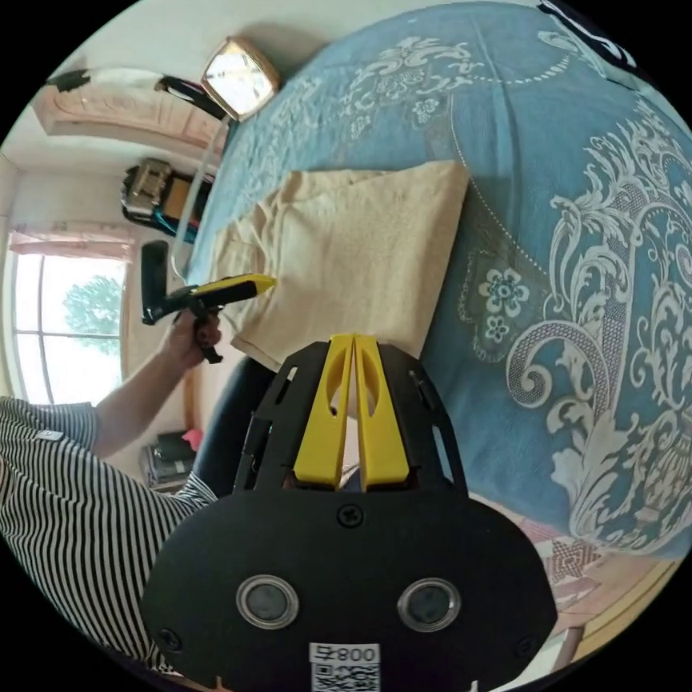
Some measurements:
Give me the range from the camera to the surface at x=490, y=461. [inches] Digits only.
6.2
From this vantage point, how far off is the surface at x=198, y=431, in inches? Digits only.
118.5
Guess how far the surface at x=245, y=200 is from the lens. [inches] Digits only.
22.1
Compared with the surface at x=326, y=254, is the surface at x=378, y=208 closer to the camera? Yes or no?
yes
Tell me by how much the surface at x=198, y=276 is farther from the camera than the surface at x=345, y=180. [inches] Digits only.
21.9
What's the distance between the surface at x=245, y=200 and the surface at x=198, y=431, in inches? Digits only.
144.7
